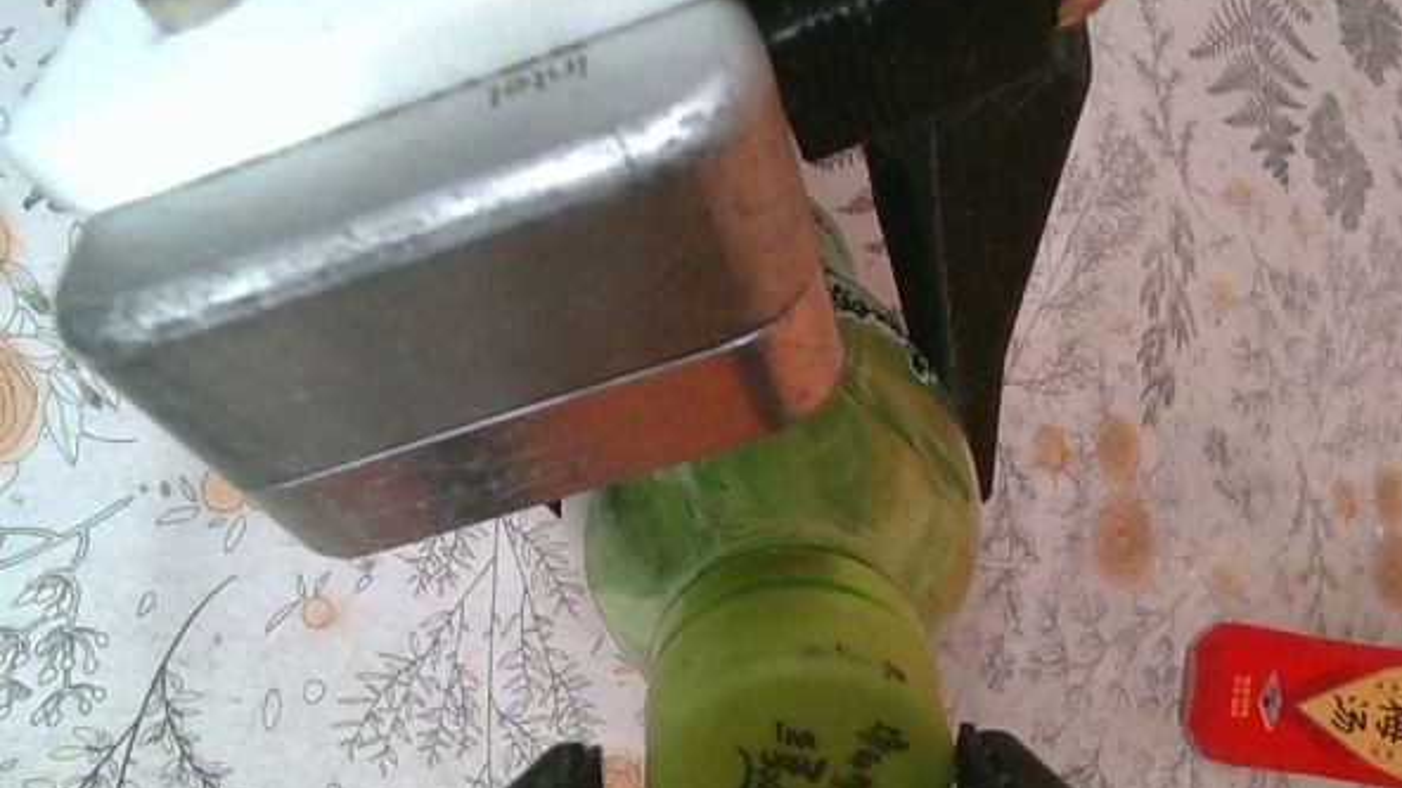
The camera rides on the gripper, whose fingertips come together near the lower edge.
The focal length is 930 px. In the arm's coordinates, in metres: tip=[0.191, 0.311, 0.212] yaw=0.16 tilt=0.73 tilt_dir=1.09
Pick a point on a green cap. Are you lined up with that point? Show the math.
Green cap: pixel (801, 770)
Where the gripper would land if it went straight down: (780, 778)
Gap right in the image ≈ -0.004 m
Gap up in the image ≈ 0.004 m
Image right, in the arm's axes = (cos(yaw), sin(yaw)) = (cos(0.16), sin(0.16)) = (0.987, 0.159)
Image up, in the arm's axes = (-sin(yaw), cos(yaw)) = (-0.159, 0.987)
Move = gap right · image right + gap up · image up = -0.004 · (0.987, 0.159) + 0.004 · (-0.159, 0.987) = (-0.005, 0.003) m
Goal = tip + move = (0.191, 0.311) + (-0.005, 0.003) = (0.186, 0.314) m
Distance to move = √((-0.005)² + 0.003²) = 0.006 m
Lined up (within 0.02 m)? 0.006 < 0.02, so yes
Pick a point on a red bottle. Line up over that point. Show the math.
Red bottle: pixel (1351, 713)
Where the gripper would land if it went straight down: (780, 778)
Gap right in the image ≈ 0.311 m
Gap up in the image ≈ -0.038 m (measured in the arm's xy plane; from this camera angle, the point appears above the landing spot)
Image right, in the arm's axes = (cos(yaw), sin(yaw)) = (cos(0.16), sin(0.16)) = (0.987, 0.159)
Image up, in the arm's axes = (-sin(yaw), cos(yaw)) = (-0.159, 0.987)
Move = gap right · image right + gap up · image up = 0.311 · (0.987, 0.159) + (-0.038) · (-0.159, 0.987) = (0.313, 0.012) m
Goal = tip + move = (0.191, 0.311) + (0.313, 0.012) = (0.504, 0.323) m
Distance to move = √(0.313² + 0.012²) = 0.313 m
Lined up before the move (within 0.02 m)? 0.313 ≥ 0.02, so no
